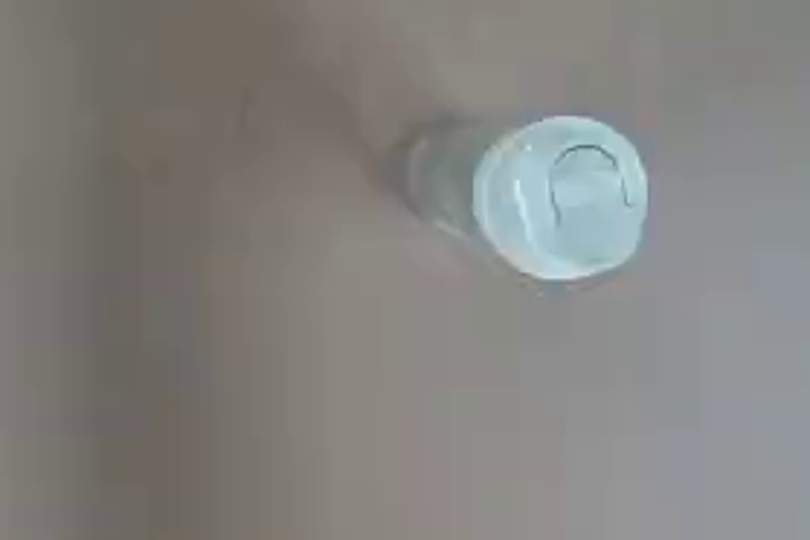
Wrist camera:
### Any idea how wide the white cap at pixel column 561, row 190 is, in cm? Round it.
6 centimetres

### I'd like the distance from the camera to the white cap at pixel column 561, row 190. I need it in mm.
382 millimetres

